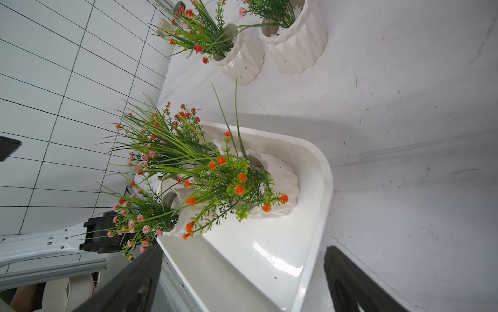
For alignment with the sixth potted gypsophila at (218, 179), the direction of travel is left.
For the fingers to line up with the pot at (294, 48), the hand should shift 7.8 cm to the right.
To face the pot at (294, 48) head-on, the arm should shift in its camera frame up.
